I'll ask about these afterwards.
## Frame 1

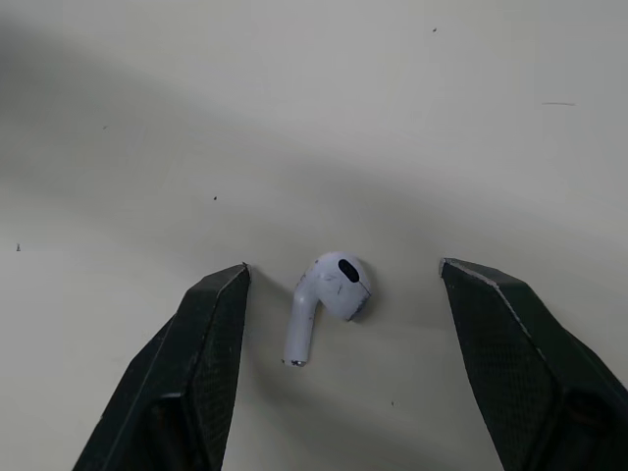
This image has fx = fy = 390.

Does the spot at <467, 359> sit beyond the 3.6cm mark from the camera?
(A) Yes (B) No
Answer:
(A) Yes
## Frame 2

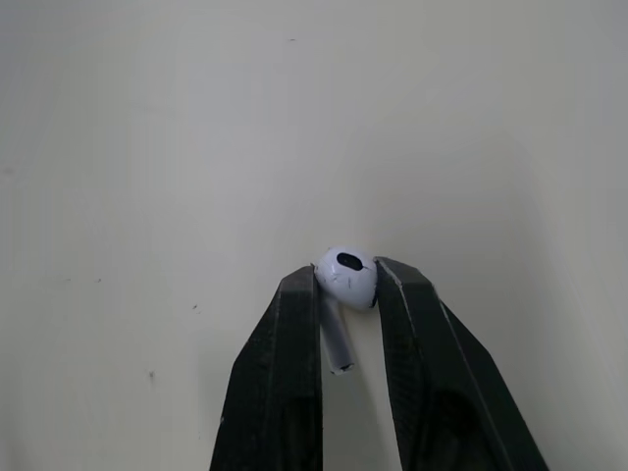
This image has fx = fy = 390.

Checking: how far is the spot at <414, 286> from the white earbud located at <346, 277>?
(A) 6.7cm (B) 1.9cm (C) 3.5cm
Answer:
(B) 1.9cm
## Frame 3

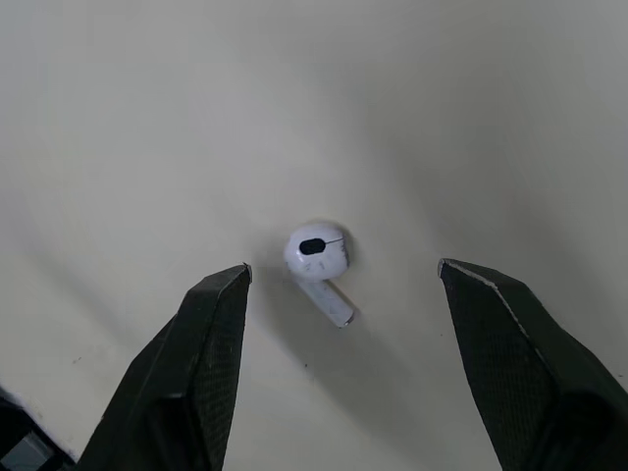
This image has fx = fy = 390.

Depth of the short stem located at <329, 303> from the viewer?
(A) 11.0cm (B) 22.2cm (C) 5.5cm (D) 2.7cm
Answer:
(A) 11.0cm
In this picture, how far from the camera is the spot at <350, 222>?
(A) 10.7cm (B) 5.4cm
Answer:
(A) 10.7cm
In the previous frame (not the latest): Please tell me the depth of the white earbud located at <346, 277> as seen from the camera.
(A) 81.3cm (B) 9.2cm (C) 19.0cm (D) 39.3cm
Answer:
(B) 9.2cm
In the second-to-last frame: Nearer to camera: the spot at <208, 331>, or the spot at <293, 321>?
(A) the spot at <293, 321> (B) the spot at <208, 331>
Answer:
(A) the spot at <293, 321>
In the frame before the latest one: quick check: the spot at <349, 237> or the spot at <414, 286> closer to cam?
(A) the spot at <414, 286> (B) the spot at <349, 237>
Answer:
(A) the spot at <414, 286>
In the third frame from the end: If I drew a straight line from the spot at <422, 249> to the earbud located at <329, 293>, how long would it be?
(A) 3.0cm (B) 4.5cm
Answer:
(A) 3.0cm
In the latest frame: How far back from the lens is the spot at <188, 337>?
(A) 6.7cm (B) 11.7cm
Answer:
(A) 6.7cm
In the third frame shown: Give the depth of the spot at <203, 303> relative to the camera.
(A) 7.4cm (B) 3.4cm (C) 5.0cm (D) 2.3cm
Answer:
(A) 7.4cm
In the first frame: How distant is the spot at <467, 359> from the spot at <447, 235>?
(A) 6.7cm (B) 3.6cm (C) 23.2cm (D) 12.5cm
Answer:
(B) 3.6cm
